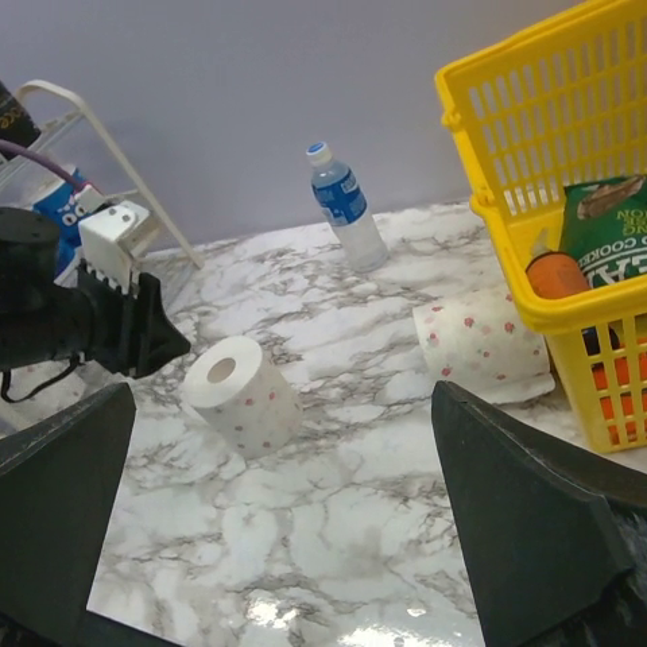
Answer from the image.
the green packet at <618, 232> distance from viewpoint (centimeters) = 55.4
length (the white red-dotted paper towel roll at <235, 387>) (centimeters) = 14.9
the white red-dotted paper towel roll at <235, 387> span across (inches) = 3.9
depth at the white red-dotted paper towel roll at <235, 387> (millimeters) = 601
